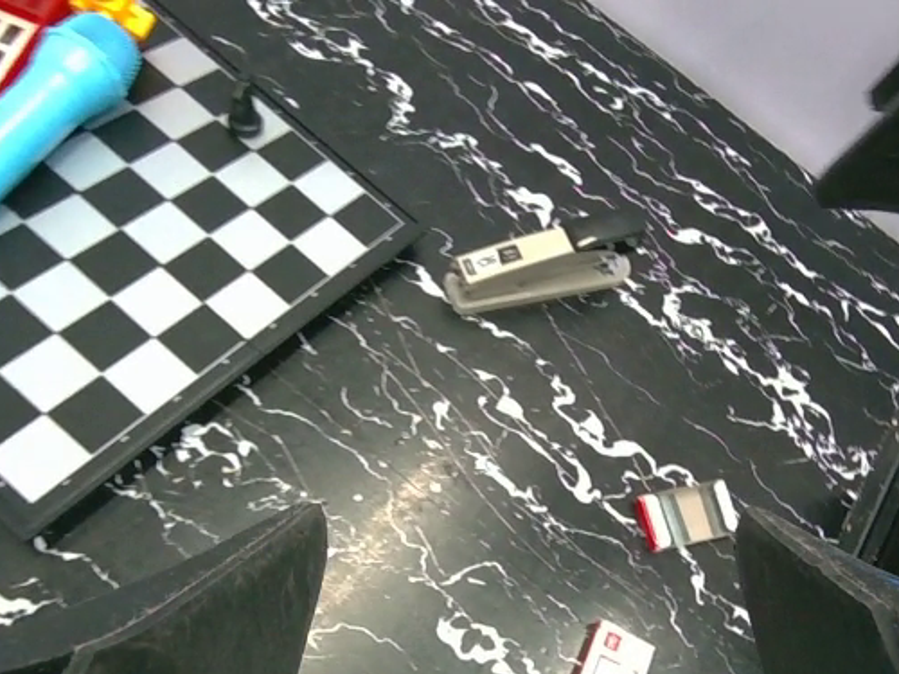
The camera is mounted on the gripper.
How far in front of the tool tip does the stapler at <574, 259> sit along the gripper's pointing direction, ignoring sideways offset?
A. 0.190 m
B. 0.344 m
B

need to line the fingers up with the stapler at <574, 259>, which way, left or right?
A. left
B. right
B

